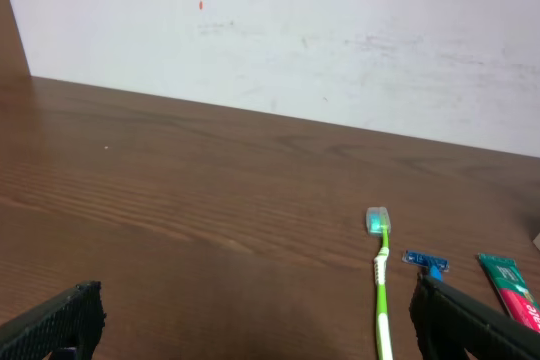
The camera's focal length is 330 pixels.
Question: If the two vertical halves of the frame changed places, would the toothpaste tube seen at [501, 269] be found to the left of the centre line?
Answer: Yes.

Question: After rotating this photo by 180 degrees, is the toothbrush seen at [379, 224] to the right or left of the toothpaste tube seen at [501, 269]?
Answer: Right.

